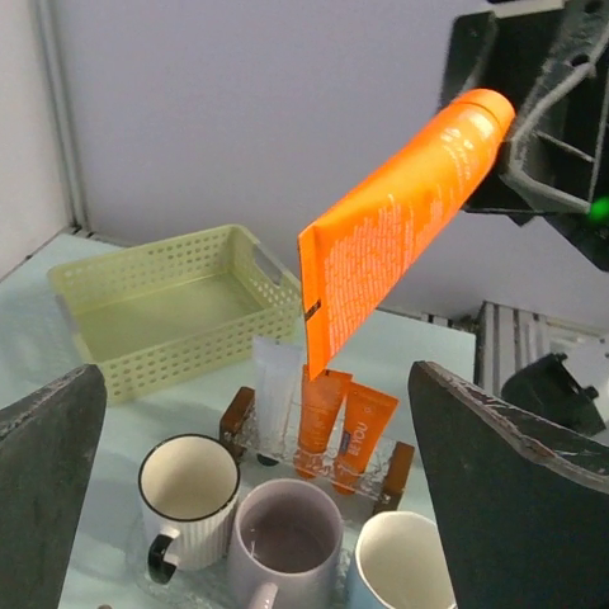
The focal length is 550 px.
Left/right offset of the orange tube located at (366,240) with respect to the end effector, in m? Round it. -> Just about 0.03 meters to the right.
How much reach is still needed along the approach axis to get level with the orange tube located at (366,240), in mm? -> 27 millimeters or so.
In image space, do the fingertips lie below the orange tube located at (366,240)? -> Yes.
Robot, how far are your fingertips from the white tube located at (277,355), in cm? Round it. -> 35 centimeters from the fingertips.
